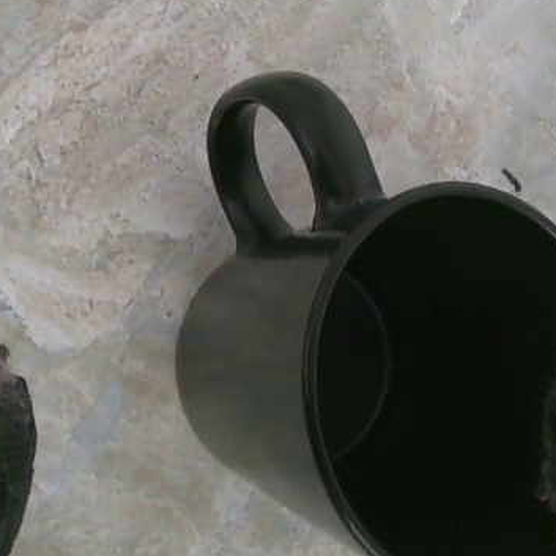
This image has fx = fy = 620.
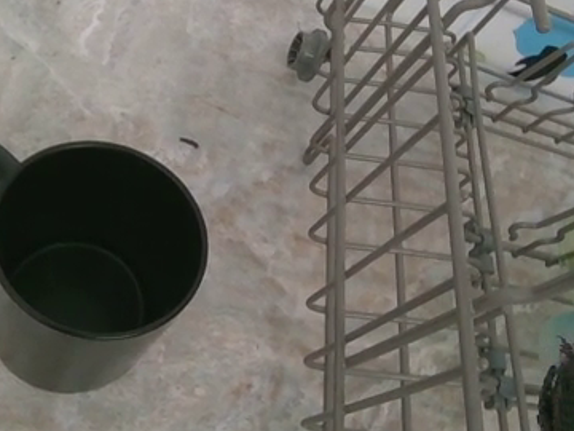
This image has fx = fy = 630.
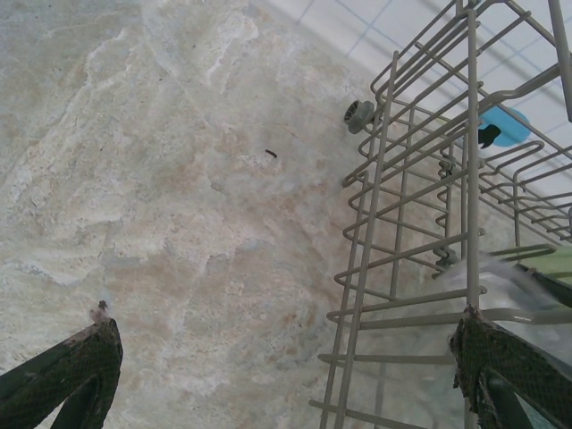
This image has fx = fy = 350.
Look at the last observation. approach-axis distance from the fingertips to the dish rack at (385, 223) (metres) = 0.246
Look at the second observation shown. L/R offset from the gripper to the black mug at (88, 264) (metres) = 0.078 left
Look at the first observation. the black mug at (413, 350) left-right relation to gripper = right
